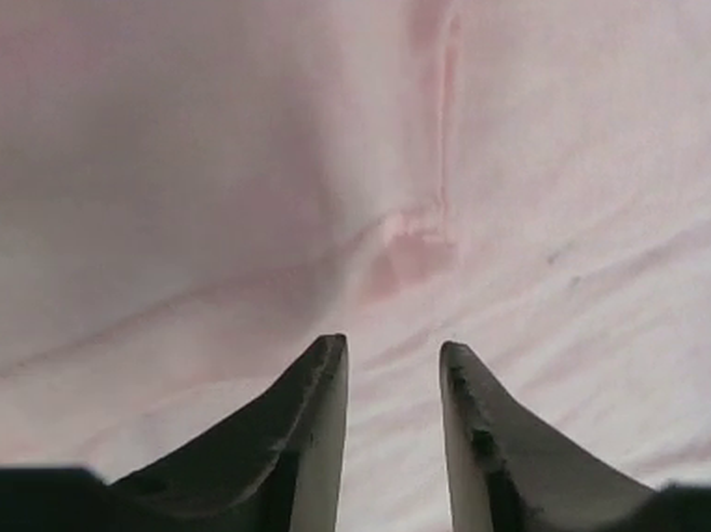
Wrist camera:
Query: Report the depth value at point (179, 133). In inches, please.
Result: 5.7 in
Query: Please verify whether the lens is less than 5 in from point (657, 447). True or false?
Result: false
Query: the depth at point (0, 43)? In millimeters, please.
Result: 126 mm
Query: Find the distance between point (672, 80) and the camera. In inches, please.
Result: 6.9 in
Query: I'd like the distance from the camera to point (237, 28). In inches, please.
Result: 5.4 in
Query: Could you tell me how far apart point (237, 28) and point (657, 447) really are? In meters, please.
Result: 0.210 m
